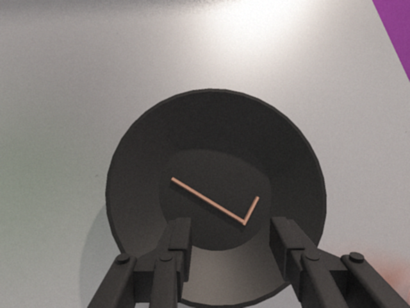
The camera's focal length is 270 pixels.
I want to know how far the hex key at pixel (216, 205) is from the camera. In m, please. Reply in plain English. The hex key at pixel (216, 205) lies at roughly 0.212 metres from the camera.
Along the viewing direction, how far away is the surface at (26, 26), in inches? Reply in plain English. The z-distance from the camera to the surface at (26, 26) is 10.0 inches.
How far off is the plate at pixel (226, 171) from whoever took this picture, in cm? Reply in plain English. In camera coordinates, the plate at pixel (226, 171) has a depth of 22.4 centimetres.
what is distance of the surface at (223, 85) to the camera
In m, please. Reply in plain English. Relative to the camera, the surface at (223, 85) sits at a depth of 0.255 metres.
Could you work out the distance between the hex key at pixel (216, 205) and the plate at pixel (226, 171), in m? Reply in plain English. Straight-line distance, the hex key at pixel (216, 205) to the plate at pixel (226, 171): 0.030 metres.
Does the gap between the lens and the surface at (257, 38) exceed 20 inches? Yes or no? No
